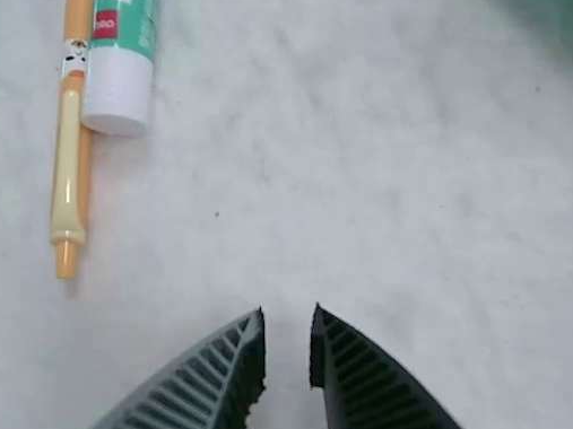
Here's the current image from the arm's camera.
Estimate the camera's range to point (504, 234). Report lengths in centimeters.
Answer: 14.8 cm
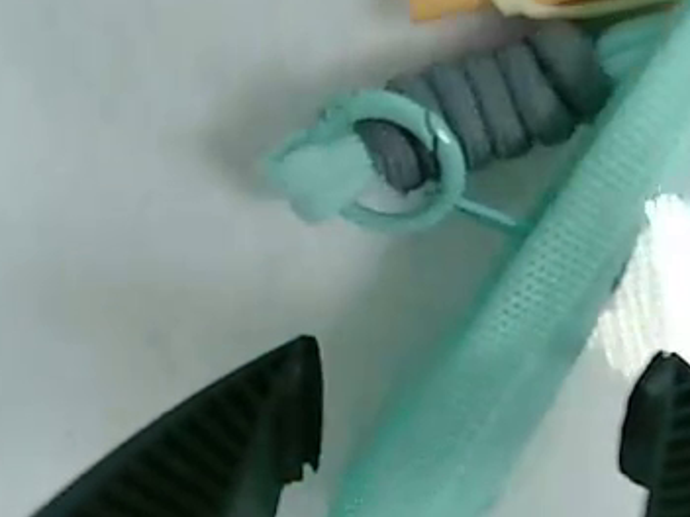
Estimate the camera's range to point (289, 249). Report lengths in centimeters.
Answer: 16.4 cm
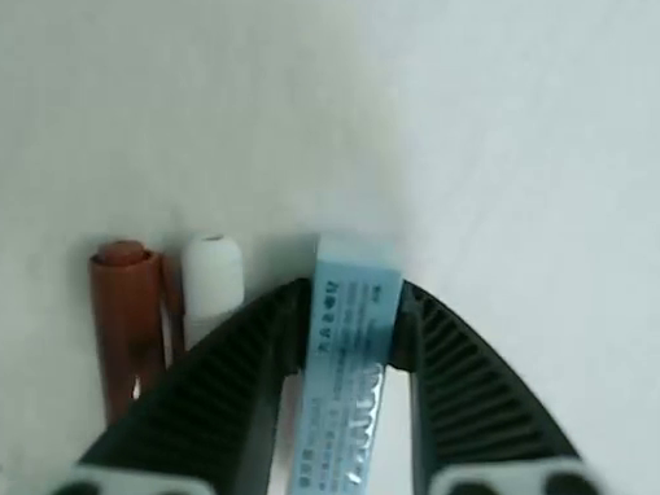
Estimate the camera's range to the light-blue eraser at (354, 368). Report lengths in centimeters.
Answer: 13.0 cm
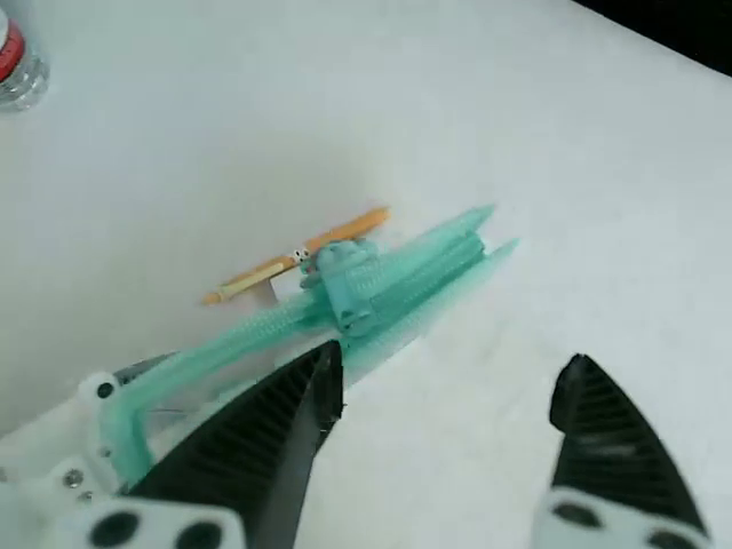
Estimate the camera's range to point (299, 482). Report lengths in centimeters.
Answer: 10.6 cm
